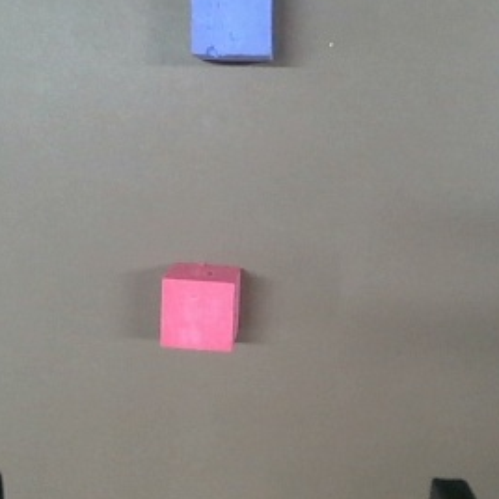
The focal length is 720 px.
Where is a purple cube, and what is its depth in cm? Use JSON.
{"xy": [229, 4], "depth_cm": 54.8}
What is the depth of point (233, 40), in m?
0.553
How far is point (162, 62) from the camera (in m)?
0.613
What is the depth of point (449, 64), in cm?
60.5
